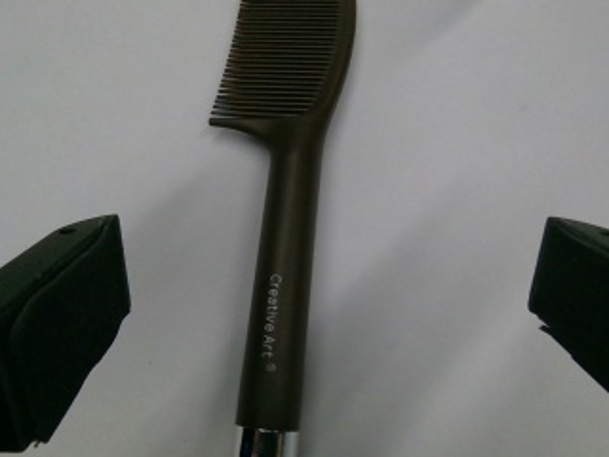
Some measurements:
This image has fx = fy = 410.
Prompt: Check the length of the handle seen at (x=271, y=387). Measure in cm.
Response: 9.2 centimeters

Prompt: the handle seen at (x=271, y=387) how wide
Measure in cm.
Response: 1.7 centimeters

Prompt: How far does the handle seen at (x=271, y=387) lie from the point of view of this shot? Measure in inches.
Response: 4.6 inches

